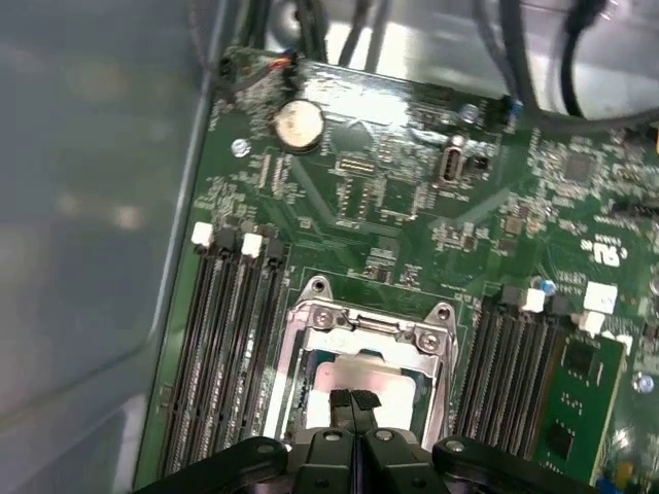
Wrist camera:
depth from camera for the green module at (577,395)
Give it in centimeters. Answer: 15.8 centimeters or so.
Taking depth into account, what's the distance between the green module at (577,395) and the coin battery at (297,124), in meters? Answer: Estimated: 0.157 meters.
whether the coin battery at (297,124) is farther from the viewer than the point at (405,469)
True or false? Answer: True
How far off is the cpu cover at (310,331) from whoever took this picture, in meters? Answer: Roughly 0.175 meters.
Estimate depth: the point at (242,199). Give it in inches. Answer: 7.1 inches.
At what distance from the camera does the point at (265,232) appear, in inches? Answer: It's about 7.0 inches away.
